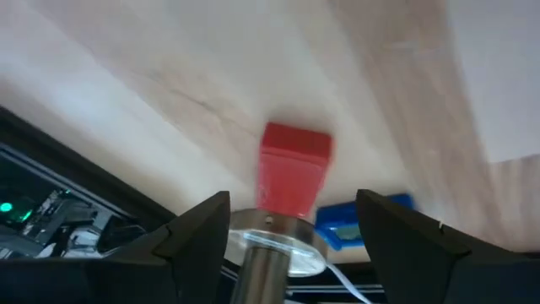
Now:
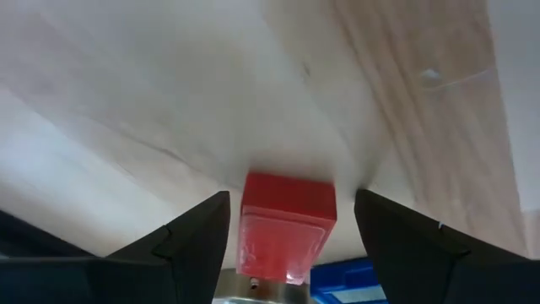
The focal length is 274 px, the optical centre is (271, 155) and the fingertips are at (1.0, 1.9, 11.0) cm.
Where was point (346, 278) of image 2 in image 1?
[345, 216]
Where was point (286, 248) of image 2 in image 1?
[293, 184]
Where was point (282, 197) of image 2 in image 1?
[291, 140]
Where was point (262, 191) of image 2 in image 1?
[276, 136]
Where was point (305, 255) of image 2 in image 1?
[309, 190]
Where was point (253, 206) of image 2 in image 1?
[268, 147]
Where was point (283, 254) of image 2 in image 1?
[291, 189]
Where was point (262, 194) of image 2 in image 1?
[276, 138]
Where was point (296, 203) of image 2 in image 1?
[302, 145]
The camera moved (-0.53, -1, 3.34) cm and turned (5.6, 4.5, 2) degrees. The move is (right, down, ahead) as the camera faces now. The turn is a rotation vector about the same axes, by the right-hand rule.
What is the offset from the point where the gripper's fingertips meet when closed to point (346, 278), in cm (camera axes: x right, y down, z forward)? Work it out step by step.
Match in image 1: (345, 216)
Lens distortion: small
With the camera's turn undone = (345, 216) rotated by (-5.6, -4.5, -2) degrees = (327, 241)
Parallax in y = 241 - 278 = -37 px
Pixels from centre = 241 - 155 = 86 px
Depth = (focal length · move down - pixels from centre · move ahead) / parallax = (274 · (-1) - 86 · 3.34) / (-37) = (-274 - 287.24) / (-37) = -561.24 / (-37) = 15.2 cm
Right of the camera = (x - centre x) · depth / focal length = (346 - 271) · 15.2 / 274 = 4.2 cm
Down from the camera = (y - centre y) · depth / focal length = (278 - 155) · 15.2 / 274 = 6.8 cm
From the fingertips = (right, down, depth) - fingertips = (4.2, 6.8, 15.2) - (1.0, 1.9, 11.0) = (3.2, 4.9, 4.2) cm
Between the fingers? no
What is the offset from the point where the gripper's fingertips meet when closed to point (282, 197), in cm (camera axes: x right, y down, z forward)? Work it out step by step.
Match in image 1: (291, 140)
Lens distortion: small
With the camera's turn undone = (291, 140) rotated by (-5.6, -4.5, -2) degrees = (269, 167)
Parallax in y = 167 - 197 = -30 px
Pixels from centre = 167 - 155 = 12 px
Depth = (focal length · move down - pixels from centre · move ahead) / parallax = (274 · (-1) - 12 · 3.34) / (-30) = (-274 - 40.08) / (-30) = -314.08 / (-30) = 10.5 cm
Right of the camera = (x - centre x) · depth / focal length = (282 - 271) · 10.5 / 274 = 0.4 cm
Down from the camera = (y - centre y) · depth / focal length = (197 - 155) · 10.5 / 274 = 1.6 cm
From the fingertips = (right, down, depth) - fingertips = (0.4, 1.6, 10.5) - (1.0, 1.9, 11.0) = (-0.6, -0.3, -0.5) cm
Between the fingers? yes
